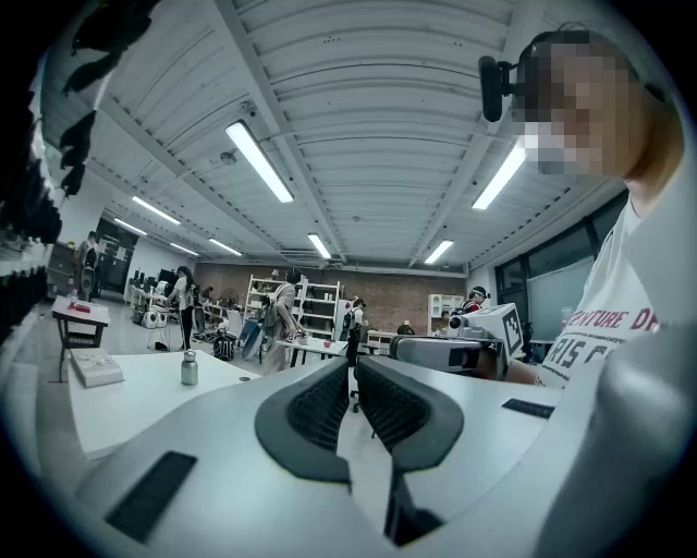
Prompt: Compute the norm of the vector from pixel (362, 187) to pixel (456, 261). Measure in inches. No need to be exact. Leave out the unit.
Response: 141

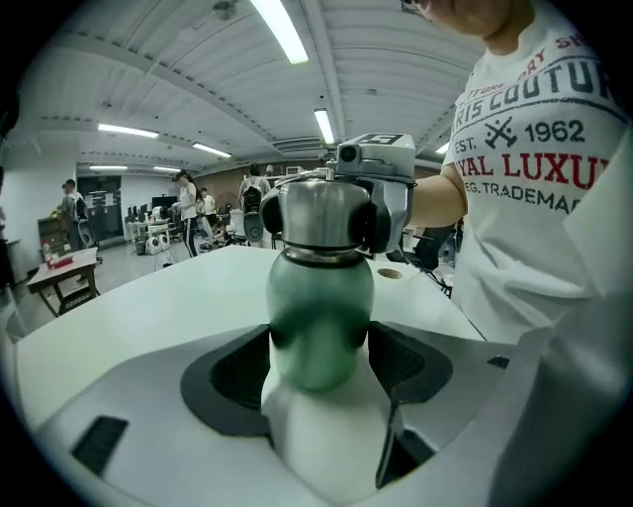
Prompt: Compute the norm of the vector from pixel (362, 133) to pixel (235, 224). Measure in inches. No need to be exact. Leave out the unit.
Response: 138

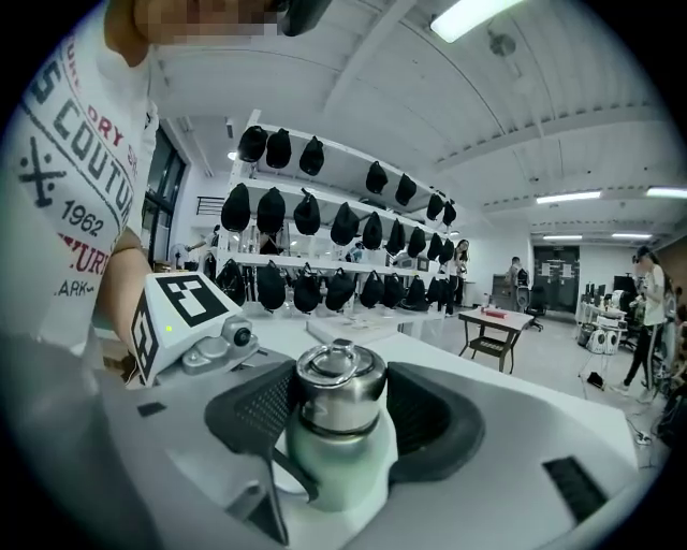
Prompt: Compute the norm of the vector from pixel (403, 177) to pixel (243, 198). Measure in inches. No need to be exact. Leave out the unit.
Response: 46

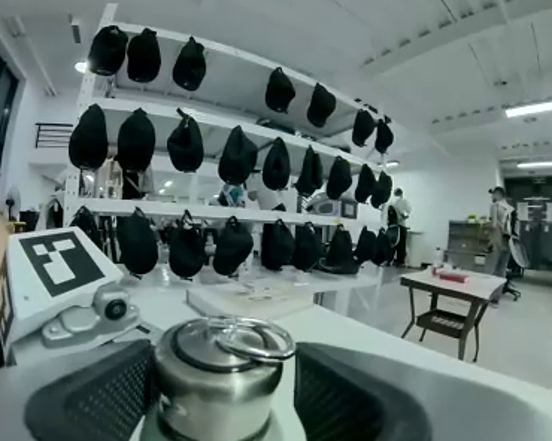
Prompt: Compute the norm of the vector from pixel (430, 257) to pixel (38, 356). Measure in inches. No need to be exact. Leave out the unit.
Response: 211

